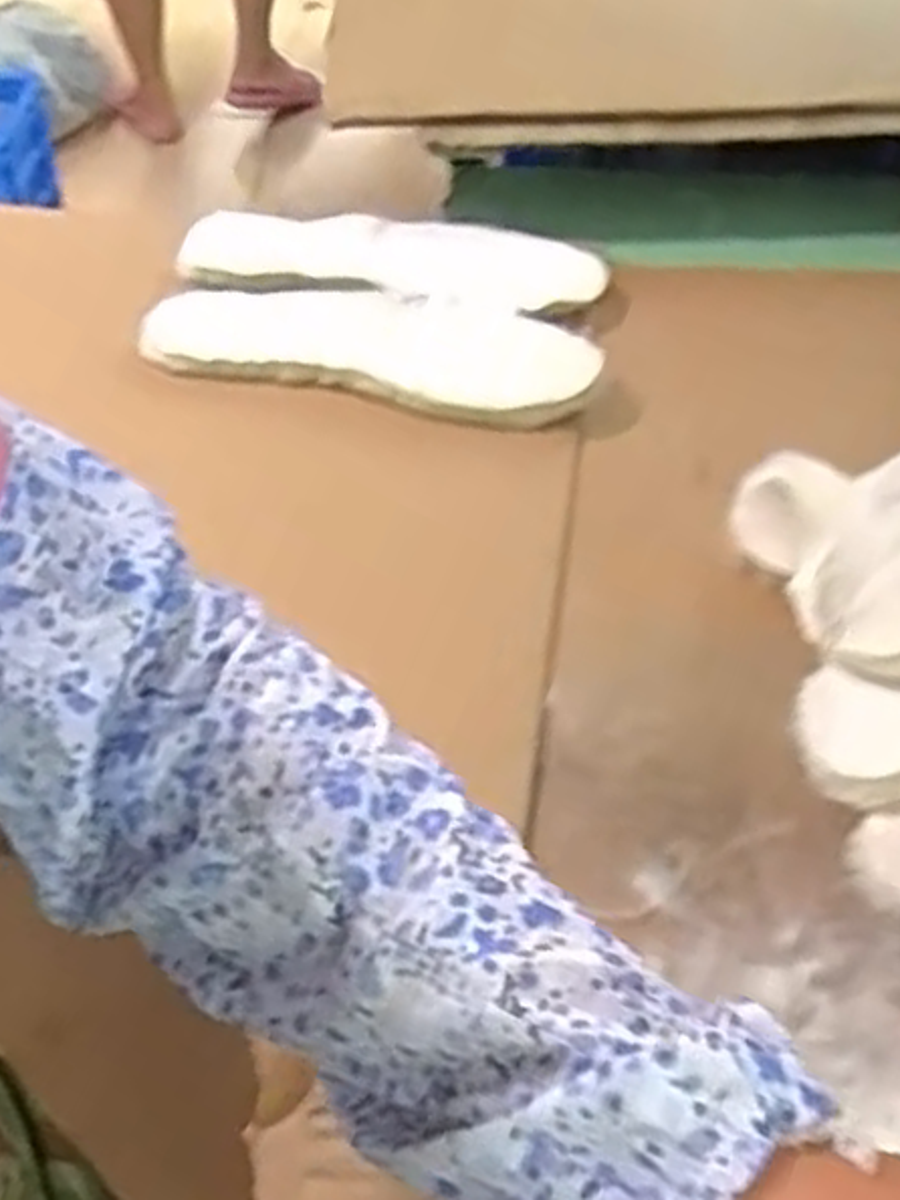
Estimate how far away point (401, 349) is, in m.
0.832
